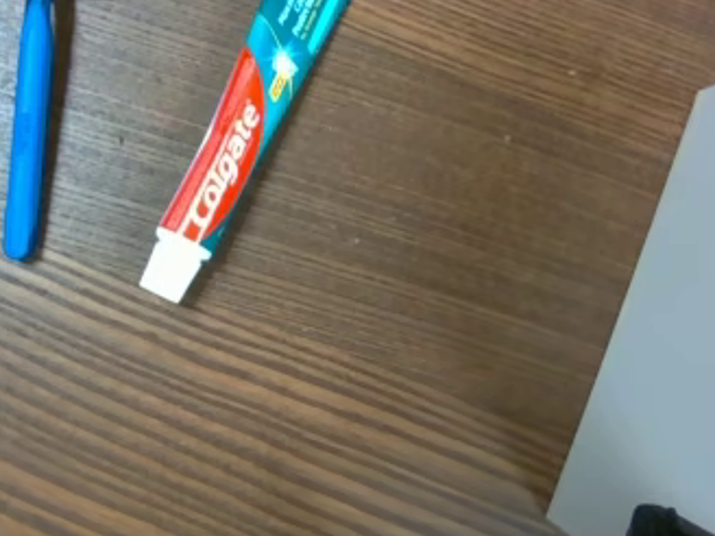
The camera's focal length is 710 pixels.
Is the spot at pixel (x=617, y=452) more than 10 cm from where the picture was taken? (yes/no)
yes
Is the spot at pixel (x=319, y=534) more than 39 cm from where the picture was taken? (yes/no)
no
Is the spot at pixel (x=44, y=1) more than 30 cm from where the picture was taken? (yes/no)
no
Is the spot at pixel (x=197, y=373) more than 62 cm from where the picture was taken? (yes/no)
no
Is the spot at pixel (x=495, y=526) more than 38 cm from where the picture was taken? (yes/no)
no
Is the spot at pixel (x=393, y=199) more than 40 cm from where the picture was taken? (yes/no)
no
